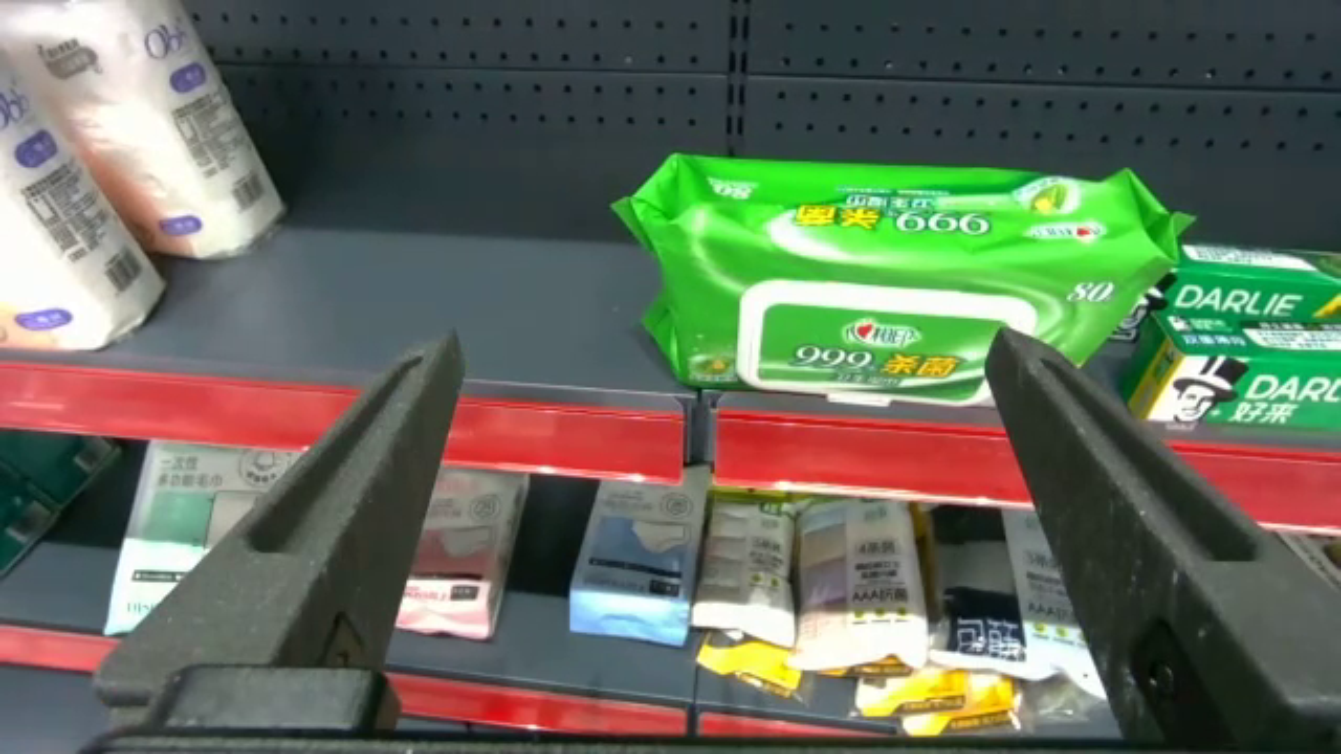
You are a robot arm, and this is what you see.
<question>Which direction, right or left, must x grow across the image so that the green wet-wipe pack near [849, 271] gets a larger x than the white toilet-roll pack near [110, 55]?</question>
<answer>right</answer>
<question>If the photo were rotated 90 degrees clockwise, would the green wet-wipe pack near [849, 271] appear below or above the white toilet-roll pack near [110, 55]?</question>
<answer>below</answer>
